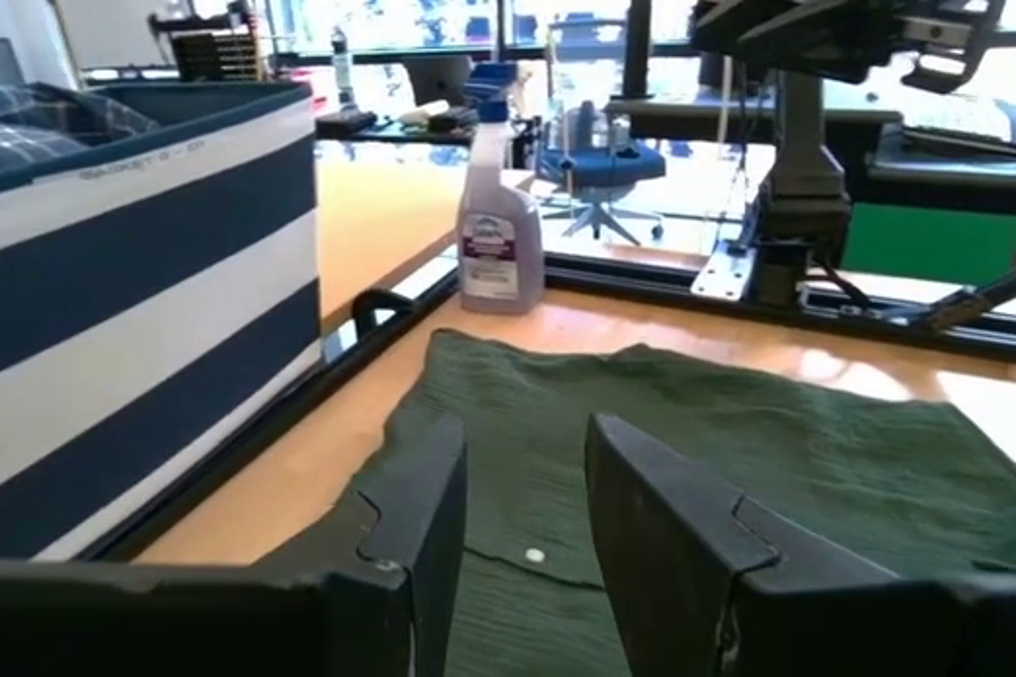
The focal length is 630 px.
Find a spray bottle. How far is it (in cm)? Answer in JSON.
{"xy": [500, 219], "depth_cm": 70.6}
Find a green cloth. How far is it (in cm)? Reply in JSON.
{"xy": [886, 473], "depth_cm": 46.7}
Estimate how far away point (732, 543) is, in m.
0.062
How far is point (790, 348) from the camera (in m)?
0.645
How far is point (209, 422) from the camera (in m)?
0.497
